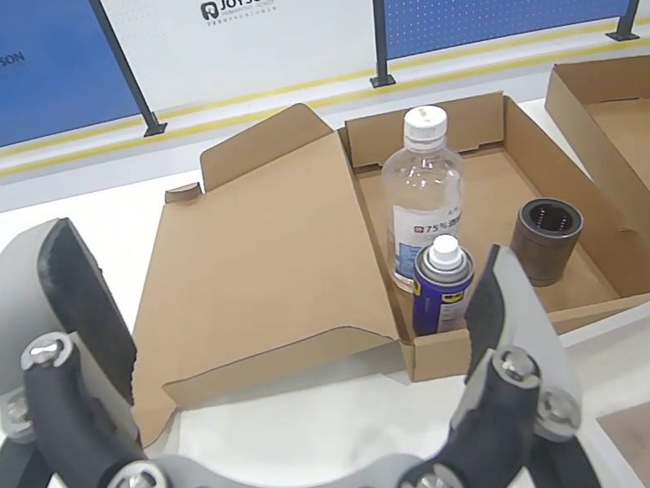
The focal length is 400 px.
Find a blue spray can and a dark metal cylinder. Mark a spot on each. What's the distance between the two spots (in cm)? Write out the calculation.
Blue spray can: pixel (441, 288), depth ≈ 29.8 cm
Dark metal cylinder: pixel (547, 240), depth ≈ 33.4 cm
Offset across the image ≈ 11.1 cm
Depth offset = 33.4 − 29.8 = 3.6 cm
Straight-line distance = √(offset across the image² + depth offset²) = √(11.1² + 3.6²) = 11.7 cm
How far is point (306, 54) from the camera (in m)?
2.348
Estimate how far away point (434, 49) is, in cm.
235.6
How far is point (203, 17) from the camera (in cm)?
217.8
